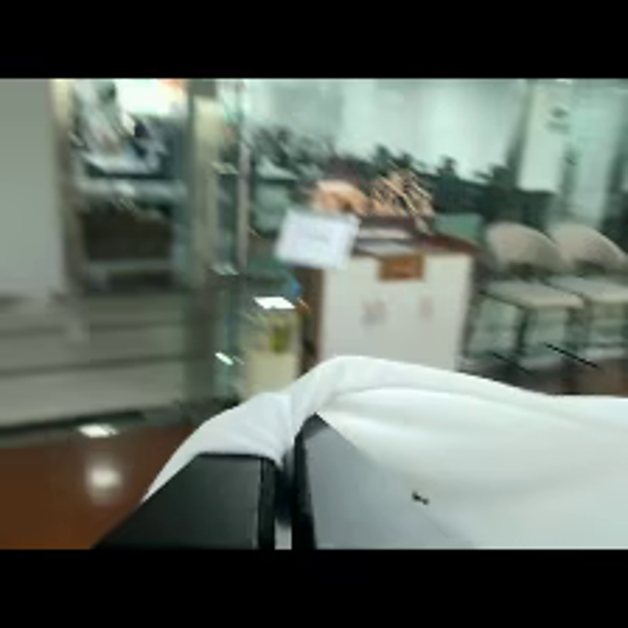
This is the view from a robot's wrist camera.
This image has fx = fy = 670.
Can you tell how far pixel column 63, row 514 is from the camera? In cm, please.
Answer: 112.6 cm.
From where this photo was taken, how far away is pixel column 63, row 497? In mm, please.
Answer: Depth: 1171 mm.
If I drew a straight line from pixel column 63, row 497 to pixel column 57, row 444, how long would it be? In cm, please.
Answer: Looks like 20.2 cm.
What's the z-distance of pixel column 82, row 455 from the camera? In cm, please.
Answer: 132.2 cm or so.
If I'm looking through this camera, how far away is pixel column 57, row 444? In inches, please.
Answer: About 53.1 in from the camera.
